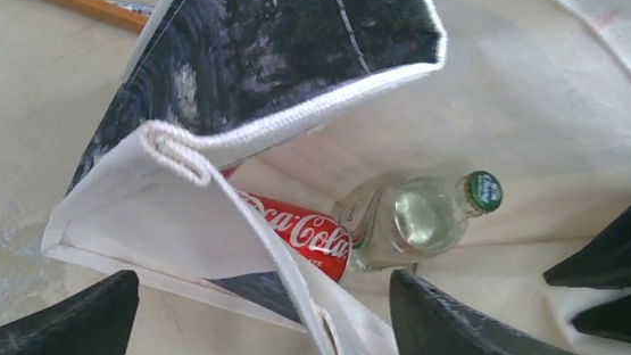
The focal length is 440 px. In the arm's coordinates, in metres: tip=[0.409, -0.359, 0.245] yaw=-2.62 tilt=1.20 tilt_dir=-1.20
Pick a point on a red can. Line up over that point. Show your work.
Red can: at (310, 232)
Going straight down, the gripper lands at: (173, 328)
Offset right in the image ≈ 0.089 m
Offset up in the image ≈ 0.068 m
Image right, in the arm's axes = (cos(yaw), sin(yaw)) = (cos(-2.62), sin(-2.62)) = (-0.867, -0.498)
Image up, in the arm's axes = (-sin(yaw), cos(yaw)) = (0.498, -0.867)
Move = offset right · image right + offset up · image up = 0.089 · (-0.867, -0.498) + 0.068 · (0.498, -0.867) = (-0.043, -0.103) m
Goal = tip + move = (0.409, -0.359) + (-0.043, -0.103) = (0.366, -0.462) m
Length of the move = √((-0.043)² + (-0.103)²) = 0.112 m
Lined up to begin with (within 0.02 m)? 0.112 ≥ 0.02, so no
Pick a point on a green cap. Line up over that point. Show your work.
Green cap: at (484, 195)
Going straight down, the gripper lands at: (173, 328)
Offset right in the image ≈ 0.164 m
Offset up in the image ≈ 0.073 m
Image right, in the arm's axes = (cos(yaw), sin(yaw)) = (cos(-2.62), sin(-2.62)) = (-0.867, -0.498)
Image up, in the arm's axes = (-sin(yaw), cos(yaw)) = (0.498, -0.867)
Move = offset right · image right + offset up · image up = 0.164 · (-0.867, -0.498) + 0.073 · (0.498, -0.867) = (-0.106, -0.145) m
Goal = tip + move = (0.409, -0.359) + (-0.106, -0.145) = (0.303, -0.504) m
Length of the move = √((-0.106)² + (-0.145)²) = 0.180 m
Lined up to begin with (within 0.02 m)? 0.180 ≥ 0.02, so no
